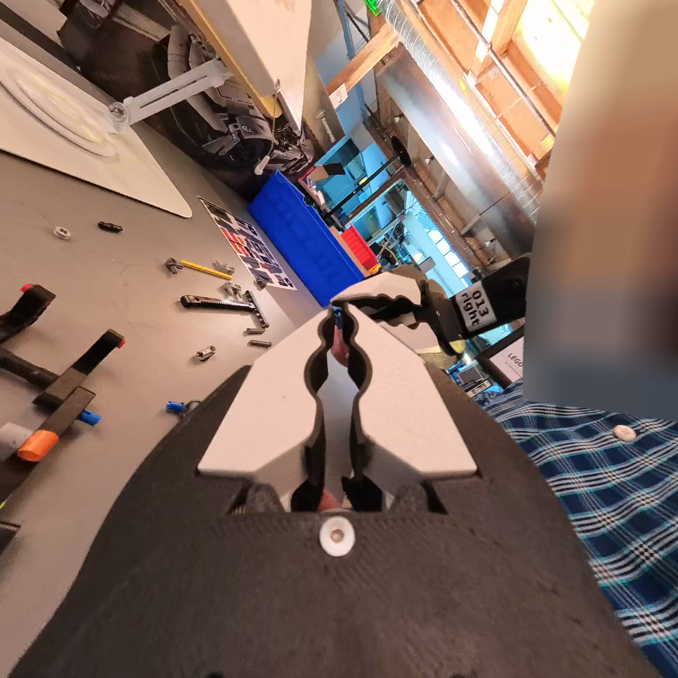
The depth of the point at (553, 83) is 3137mm.
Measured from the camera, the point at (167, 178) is 363mm away.
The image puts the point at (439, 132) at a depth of 3923mm.
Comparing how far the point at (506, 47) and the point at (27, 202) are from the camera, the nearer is the point at (27, 202).
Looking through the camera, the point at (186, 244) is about 311mm away.
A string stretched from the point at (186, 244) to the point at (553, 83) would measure 4661mm.
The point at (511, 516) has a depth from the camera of 55mm.
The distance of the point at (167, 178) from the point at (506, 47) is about 4873mm.
